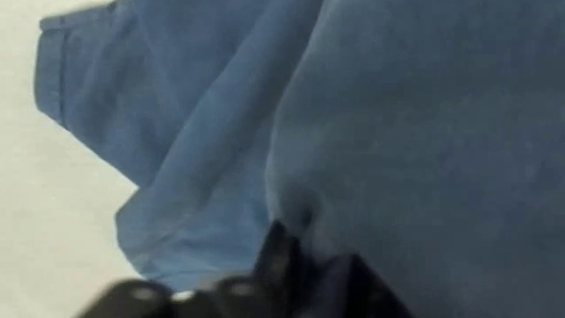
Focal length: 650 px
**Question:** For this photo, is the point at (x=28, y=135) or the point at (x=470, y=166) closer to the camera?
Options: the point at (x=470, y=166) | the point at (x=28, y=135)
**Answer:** the point at (x=470, y=166)

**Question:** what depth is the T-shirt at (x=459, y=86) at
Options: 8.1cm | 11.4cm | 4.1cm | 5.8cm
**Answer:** 11.4cm

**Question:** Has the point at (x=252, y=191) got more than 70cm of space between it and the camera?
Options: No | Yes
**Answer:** No

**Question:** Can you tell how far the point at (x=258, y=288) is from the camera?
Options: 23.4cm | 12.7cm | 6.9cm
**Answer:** 12.7cm

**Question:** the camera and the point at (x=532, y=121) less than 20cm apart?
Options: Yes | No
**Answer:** Yes

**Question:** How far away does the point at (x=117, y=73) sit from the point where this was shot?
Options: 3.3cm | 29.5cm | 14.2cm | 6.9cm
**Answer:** 29.5cm

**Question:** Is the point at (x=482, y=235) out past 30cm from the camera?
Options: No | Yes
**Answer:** No

